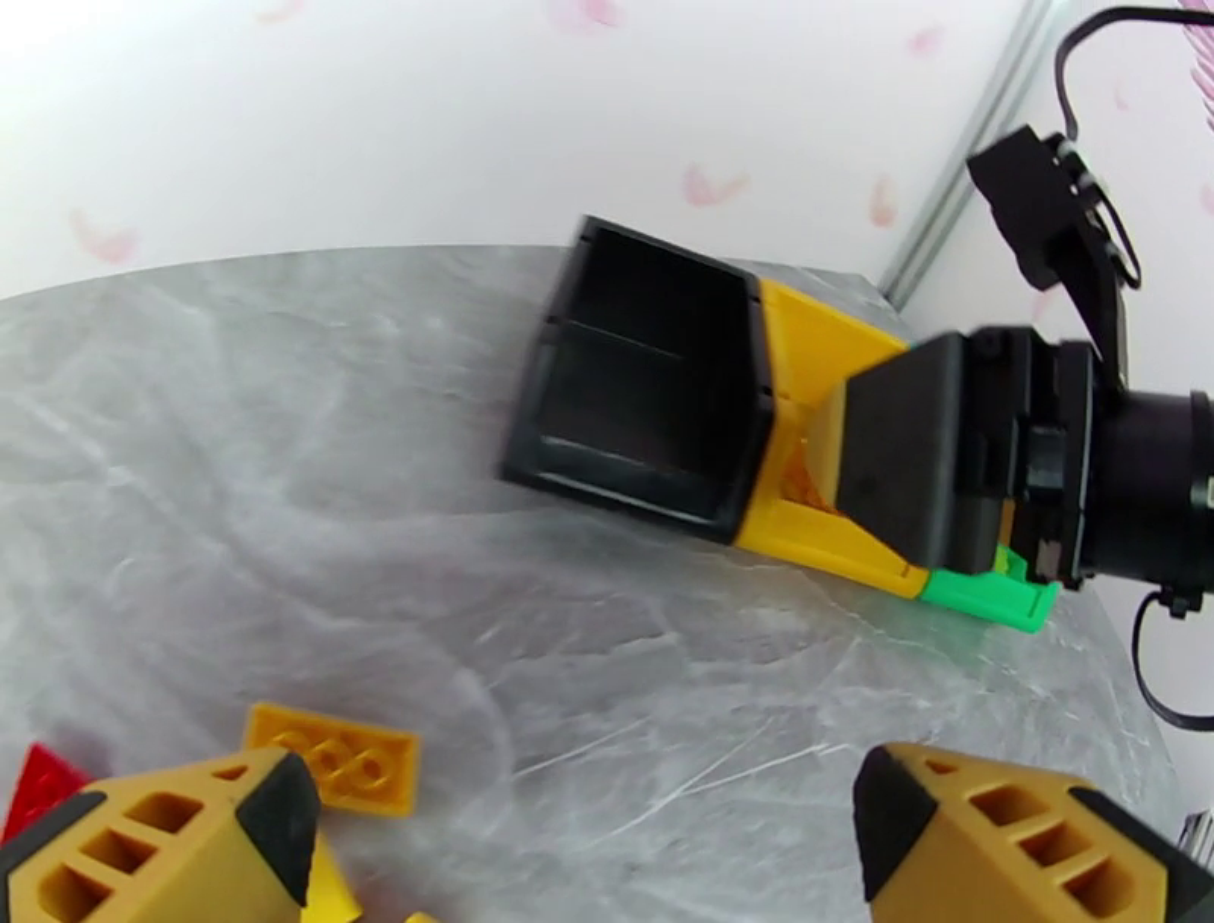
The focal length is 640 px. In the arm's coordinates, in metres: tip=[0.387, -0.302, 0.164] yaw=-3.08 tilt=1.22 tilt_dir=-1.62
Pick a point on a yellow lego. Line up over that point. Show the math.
Yellow lego: pixel (360, 764)
Where the gripper would land: (477, 869)
Offset right in the picture ≈ -0.048 m
Offset up in the picture ≈ 0.032 m
Picture right, in the arm's axes = (cos(yaw), sin(yaw)) = (cos(-3.08), sin(-3.08)) = (-0.998, -0.062)
Picture up, in the arm's axes = (-sin(yaw), cos(yaw)) = (0.062, -0.998)
Move = offset right * picture right + offset up * picture up = -0.048 * (-0.998, -0.062) + 0.032 * (0.062, -0.998) = (0.050, -0.029) m
Goal = tip + move = (0.387, -0.302) + (0.050, -0.029) = (0.437, -0.331) m
Length of the move = sqrt(0.050^2 + (-0.029)^2) = 0.058 m
Lined up before the move (within 0.02 m)? 0.058 >= 0.02, so no
